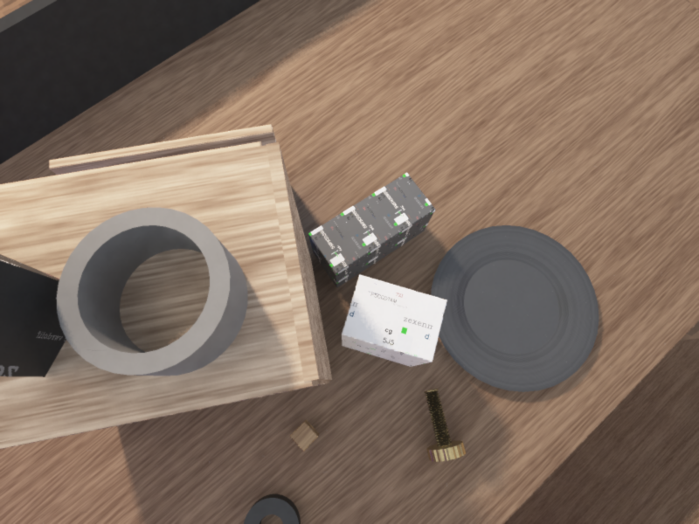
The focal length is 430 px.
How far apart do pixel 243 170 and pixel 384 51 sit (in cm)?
54.0

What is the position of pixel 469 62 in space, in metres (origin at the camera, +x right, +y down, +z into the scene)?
(0.209, -0.347, 0.743)

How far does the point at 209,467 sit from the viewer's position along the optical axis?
56.6cm

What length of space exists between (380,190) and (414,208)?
5.2 centimetres

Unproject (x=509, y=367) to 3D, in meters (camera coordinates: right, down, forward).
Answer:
(0.223, 0.147, 0.595)

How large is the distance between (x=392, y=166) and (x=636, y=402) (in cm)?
114.4

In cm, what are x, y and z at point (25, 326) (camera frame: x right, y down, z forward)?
(-18.8, 3.7, 24.8)

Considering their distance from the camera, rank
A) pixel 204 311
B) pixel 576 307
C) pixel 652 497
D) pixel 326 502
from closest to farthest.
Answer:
pixel 204 311
pixel 326 502
pixel 576 307
pixel 652 497

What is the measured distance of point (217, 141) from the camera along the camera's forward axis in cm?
52.1

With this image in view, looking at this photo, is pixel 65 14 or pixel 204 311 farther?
pixel 65 14

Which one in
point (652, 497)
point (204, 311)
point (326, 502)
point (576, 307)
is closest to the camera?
point (204, 311)

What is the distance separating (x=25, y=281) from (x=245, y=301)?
12.2cm

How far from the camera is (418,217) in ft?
1.869

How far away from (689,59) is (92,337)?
3.227 feet

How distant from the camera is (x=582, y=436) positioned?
1.908ft

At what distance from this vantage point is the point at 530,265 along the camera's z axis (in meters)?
0.641

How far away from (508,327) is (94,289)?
52.9 cm

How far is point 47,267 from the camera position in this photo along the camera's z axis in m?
0.300

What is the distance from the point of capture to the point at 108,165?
0.525m

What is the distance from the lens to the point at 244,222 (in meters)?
0.311

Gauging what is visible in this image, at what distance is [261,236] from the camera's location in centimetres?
30.8

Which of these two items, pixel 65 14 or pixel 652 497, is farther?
pixel 652 497
